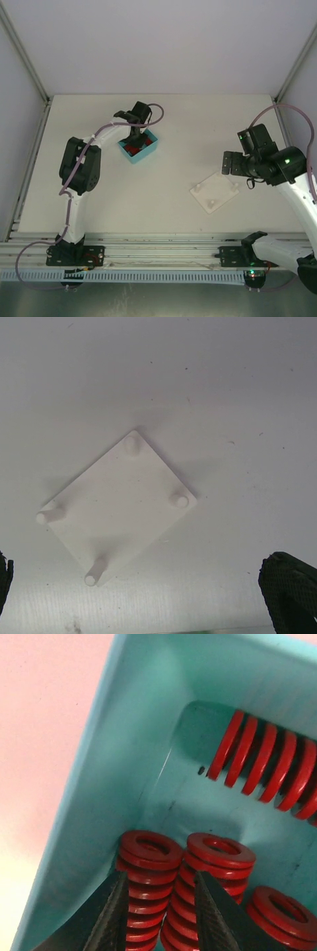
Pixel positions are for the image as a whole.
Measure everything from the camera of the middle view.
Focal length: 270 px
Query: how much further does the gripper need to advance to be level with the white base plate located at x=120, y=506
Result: 20.6 cm
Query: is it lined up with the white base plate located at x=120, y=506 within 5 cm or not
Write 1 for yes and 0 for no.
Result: 0
